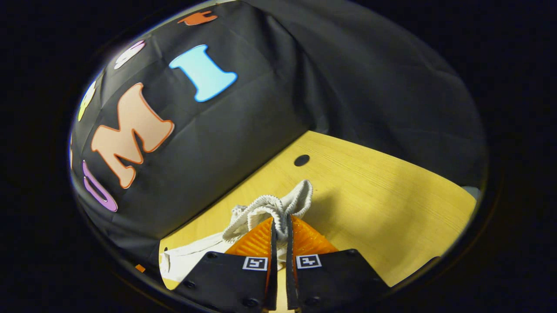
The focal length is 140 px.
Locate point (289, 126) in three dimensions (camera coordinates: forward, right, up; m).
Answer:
(0.522, 0.040, 0.148)

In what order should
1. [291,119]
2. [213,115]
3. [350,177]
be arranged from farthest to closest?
[291,119] → [213,115] → [350,177]

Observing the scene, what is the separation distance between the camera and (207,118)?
1.238 feet

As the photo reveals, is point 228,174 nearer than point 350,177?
No

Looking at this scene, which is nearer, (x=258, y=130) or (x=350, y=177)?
(x=350, y=177)

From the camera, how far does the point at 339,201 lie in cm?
26.5

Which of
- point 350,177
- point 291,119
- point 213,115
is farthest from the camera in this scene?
point 291,119

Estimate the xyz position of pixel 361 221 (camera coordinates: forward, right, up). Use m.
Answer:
(0.200, 0.152, -0.128)

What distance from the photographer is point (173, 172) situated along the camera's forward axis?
1.243 feet

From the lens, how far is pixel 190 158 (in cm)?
39.7

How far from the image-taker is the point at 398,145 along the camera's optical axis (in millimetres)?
408

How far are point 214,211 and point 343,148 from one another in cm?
49.9

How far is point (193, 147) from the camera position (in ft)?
1.280

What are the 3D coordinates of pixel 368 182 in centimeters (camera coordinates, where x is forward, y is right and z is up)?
(25.2, 19.3, -5.6)

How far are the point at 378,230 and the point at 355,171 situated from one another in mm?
171

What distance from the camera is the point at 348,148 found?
0.366 m

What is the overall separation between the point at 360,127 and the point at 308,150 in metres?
0.267

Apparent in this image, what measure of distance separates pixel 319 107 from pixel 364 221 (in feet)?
1.684

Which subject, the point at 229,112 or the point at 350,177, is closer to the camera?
the point at 350,177

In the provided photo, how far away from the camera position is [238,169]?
1.619 ft

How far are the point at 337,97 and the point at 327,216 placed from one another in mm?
473

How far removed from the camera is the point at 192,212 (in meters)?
0.461

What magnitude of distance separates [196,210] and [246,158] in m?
0.331
